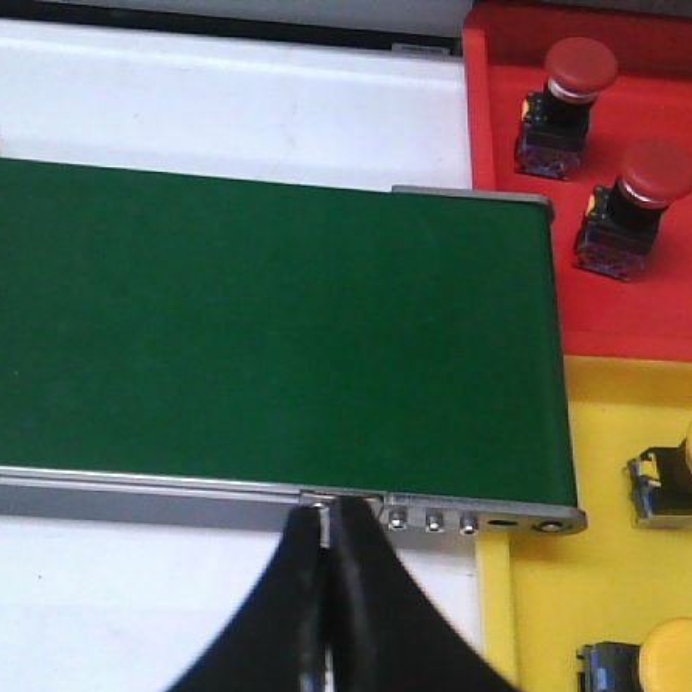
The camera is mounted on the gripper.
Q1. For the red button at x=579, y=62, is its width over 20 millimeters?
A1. Yes

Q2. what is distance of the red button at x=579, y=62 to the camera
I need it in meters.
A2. Maybe 0.402 meters.

